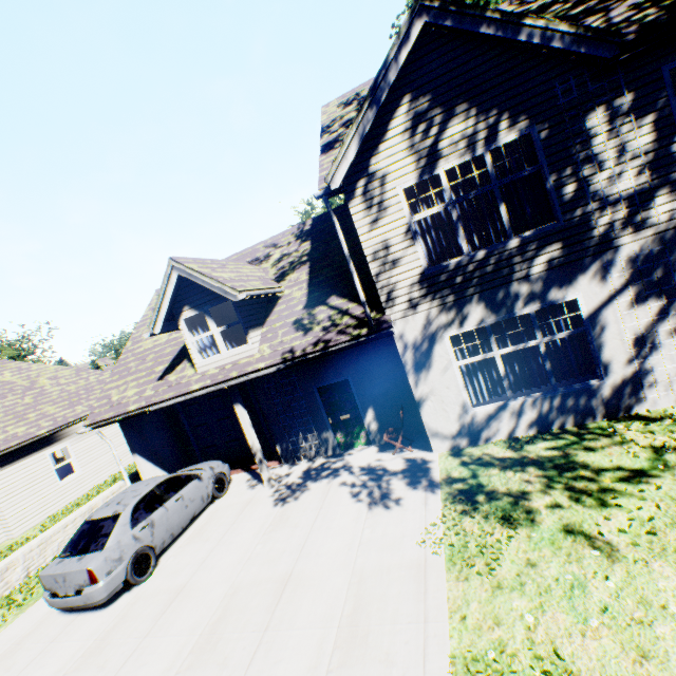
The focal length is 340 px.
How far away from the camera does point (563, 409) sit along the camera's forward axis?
757cm

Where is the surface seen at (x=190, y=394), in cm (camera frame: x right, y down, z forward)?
(-429, 164, 984)

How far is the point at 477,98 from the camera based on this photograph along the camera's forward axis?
6.91m

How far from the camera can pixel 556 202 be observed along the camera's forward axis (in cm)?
689

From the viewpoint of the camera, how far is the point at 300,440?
10.9m

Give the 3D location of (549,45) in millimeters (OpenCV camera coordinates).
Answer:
(3794, -5232, 6055)

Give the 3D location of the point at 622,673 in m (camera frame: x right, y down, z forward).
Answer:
(2.79, 3.29, 3.31)

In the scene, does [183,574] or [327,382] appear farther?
[327,382]

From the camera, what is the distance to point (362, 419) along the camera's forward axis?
10234mm

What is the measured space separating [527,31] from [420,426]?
8.93 m

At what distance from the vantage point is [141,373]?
1157cm

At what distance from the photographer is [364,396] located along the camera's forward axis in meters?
10.0

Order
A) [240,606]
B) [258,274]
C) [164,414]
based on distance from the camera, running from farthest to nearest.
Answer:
[164,414] → [258,274] → [240,606]

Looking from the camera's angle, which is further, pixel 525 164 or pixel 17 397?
pixel 17 397

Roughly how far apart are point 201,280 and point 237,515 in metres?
6.30

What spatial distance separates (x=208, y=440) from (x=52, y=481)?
26.9 feet

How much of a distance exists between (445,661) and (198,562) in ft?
19.0

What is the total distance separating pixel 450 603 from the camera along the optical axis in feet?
15.1

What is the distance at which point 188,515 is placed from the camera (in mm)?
9062

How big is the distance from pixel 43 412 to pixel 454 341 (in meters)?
19.2

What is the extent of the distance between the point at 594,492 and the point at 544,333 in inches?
134

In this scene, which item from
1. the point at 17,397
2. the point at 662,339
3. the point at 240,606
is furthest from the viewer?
the point at 17,397

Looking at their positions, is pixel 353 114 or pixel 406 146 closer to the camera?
pixel 406 146
